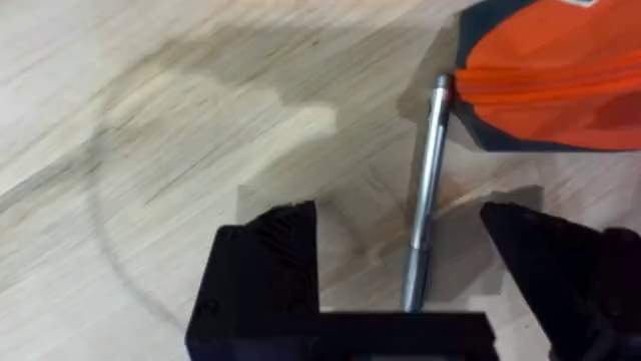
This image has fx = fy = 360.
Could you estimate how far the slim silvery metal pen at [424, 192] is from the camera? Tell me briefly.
The slim silvery metal pen at [424, 192] lies at roughly 20.9cm from the camera.
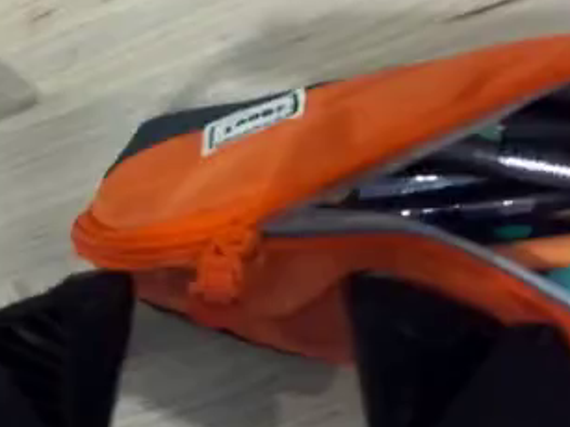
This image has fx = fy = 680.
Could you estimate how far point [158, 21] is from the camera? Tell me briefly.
Point [158, 21] lies at roughly 26.7cm from the camera.
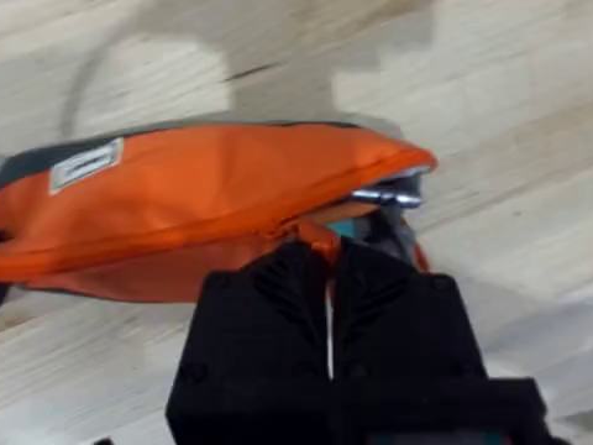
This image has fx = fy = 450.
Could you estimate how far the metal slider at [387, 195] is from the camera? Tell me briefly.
The metal slider at [387, 195] lies at roughly 23.0cm from the camera.
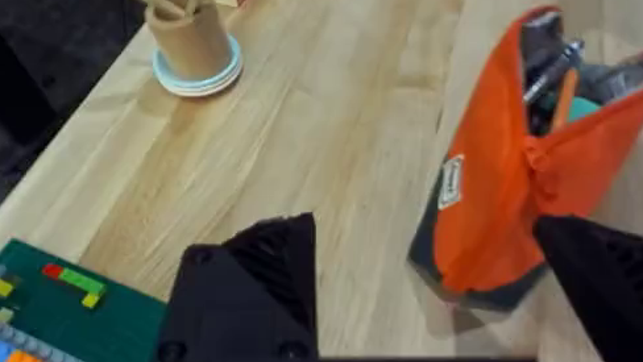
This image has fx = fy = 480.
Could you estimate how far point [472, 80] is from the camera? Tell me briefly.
Point [472, 80] lies at roughly 44.1cm from the camera.
